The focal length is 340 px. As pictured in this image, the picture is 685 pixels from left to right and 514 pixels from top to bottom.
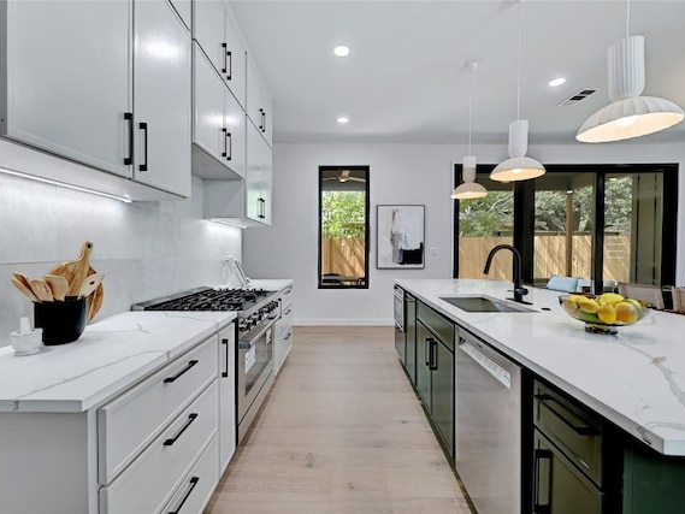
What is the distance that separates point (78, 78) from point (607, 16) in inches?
133

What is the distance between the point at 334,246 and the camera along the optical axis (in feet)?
18.6

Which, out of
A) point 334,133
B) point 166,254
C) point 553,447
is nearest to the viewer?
point 553,447

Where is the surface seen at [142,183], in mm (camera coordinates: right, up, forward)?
(-848, 311, 1422)

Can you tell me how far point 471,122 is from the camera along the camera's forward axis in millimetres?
4641

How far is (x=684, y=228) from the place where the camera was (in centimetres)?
558

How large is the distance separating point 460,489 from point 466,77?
3.49 metres

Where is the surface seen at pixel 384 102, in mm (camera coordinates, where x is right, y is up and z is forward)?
(490, 1812, 4021)

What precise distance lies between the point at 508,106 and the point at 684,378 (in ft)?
13.1

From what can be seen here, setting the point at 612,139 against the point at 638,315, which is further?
the point at 612,139

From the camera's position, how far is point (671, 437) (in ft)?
2.15

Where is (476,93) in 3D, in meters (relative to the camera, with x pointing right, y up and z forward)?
(1.47, 1.81, 3.80)

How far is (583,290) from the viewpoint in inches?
125

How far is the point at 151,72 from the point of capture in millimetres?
1446

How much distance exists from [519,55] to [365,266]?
3456 mm

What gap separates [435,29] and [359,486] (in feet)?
10.4

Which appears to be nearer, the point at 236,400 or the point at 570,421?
the point at 570,421

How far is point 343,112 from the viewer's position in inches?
169

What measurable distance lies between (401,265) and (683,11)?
12.8ft

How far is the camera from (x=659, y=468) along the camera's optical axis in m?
0.75

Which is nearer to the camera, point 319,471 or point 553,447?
point 553,447

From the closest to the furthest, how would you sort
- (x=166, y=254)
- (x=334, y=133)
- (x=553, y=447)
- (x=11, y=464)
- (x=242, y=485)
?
1. (x=11, y=464)
2. (x=553, y=447)
3. (x=242, y=485)
4. (x=166, y=254)
5. (x=334, y=133)

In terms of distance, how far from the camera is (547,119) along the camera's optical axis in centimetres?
461
